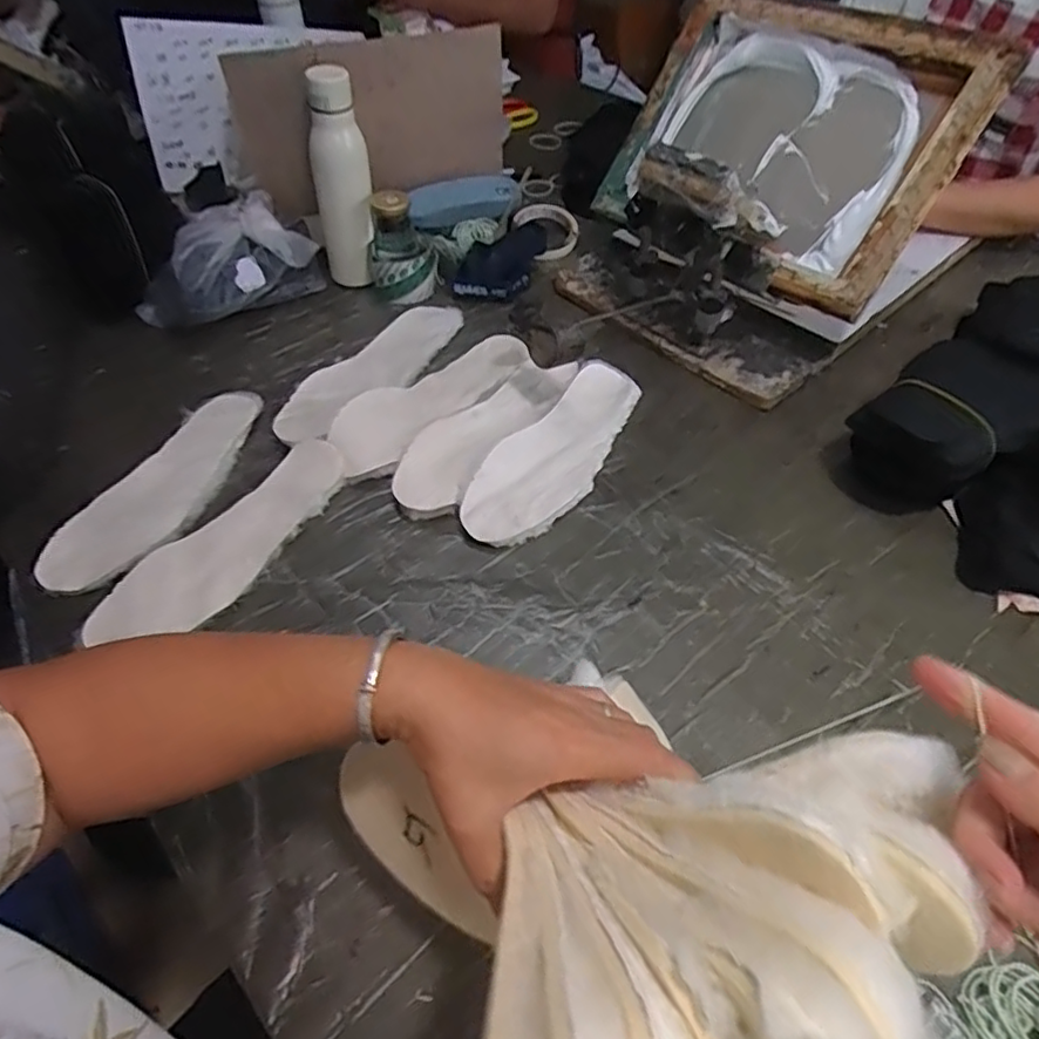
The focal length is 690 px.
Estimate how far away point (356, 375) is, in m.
0.769
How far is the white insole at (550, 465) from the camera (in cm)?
68.6
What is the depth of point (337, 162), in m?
0.800
